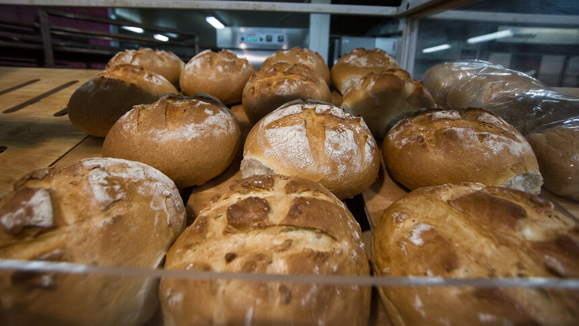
what depth is the crusty bread roll @ (460,151) at
Roughly is fine. Approx. 46 cm.
What's your best estimate of how long the crusty bread roll @ (460,151) is? Roughly is fine. Approx. 22 cm.
